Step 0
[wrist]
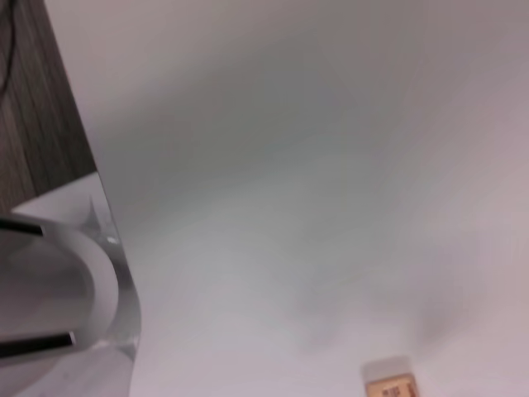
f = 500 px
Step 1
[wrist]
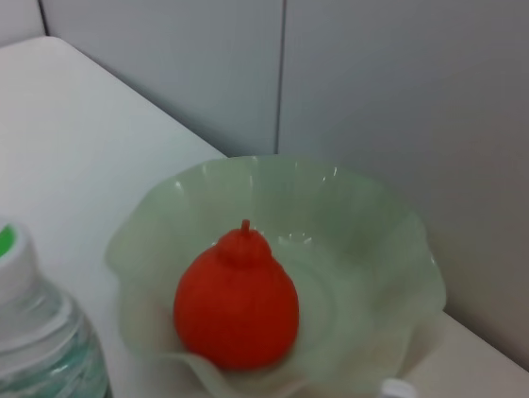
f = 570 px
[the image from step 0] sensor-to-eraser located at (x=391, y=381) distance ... 234 millimeters
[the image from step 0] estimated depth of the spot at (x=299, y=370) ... 245 millimeters
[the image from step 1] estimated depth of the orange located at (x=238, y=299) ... 344 millimeters
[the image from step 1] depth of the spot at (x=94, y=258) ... 439 millimeters
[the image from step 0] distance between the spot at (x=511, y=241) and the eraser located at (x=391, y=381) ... 87 millimeters
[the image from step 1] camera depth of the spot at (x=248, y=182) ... 450 millimeters
